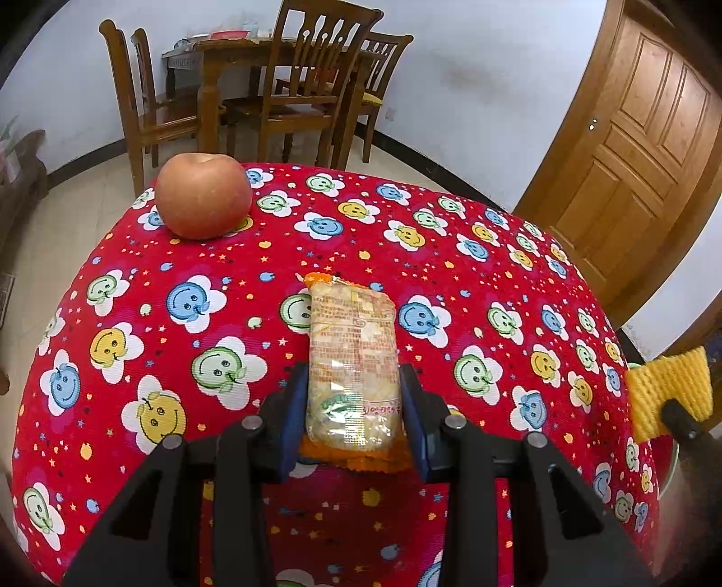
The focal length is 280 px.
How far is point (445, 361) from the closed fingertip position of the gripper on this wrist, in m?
0.061

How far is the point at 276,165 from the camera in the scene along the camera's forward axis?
0.881 ft

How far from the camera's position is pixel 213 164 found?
0.157 metres

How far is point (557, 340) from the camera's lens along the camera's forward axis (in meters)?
0.195

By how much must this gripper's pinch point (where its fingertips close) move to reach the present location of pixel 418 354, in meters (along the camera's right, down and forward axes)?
(0.036, -0.002, 0.028)

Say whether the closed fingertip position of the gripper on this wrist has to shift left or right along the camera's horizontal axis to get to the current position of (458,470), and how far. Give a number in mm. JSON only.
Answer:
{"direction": "right", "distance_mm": 26}

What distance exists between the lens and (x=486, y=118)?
1.258m

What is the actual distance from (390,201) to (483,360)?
0.179 meters

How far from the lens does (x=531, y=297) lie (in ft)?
0.737

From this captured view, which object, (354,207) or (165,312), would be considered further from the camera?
(354,207)

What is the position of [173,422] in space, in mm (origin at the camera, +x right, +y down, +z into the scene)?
(-87, 59, 100)

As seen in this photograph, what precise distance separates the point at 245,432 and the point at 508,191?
5.734ft

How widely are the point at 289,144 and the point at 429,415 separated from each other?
172.0 cm

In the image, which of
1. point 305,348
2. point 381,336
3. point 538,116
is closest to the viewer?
point 381,336

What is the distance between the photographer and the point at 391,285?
0.627ft

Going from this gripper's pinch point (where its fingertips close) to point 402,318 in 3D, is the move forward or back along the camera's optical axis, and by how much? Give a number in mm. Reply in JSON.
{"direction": "forward", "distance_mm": 44}

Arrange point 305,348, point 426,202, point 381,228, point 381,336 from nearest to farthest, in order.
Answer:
point 381,336 < point 305,348 < point 381,228 < point 426,202

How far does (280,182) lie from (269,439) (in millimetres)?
243

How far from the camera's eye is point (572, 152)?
109.0cm

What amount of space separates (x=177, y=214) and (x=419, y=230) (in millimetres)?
200

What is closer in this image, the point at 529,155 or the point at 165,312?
the point at 165,312

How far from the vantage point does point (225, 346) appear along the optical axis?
13.4 cm

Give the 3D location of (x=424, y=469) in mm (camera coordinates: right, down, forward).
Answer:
(19, 48, 65)

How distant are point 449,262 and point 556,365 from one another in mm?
127

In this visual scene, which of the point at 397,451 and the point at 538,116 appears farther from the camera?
the point at 538,116

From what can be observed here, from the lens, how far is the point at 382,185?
0.938 ft

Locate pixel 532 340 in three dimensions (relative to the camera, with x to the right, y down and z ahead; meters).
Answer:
(0.140, 0.034, 0.189)
